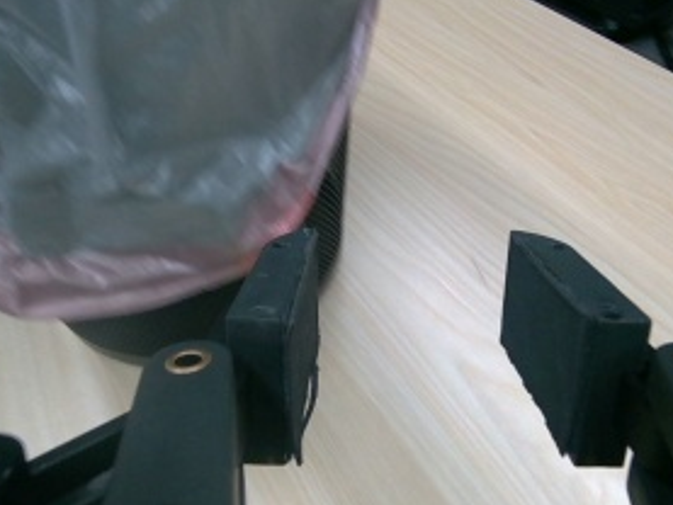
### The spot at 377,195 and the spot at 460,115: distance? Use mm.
117

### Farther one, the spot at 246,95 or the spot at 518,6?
spot at 518,6

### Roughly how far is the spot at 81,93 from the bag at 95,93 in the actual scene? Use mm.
3

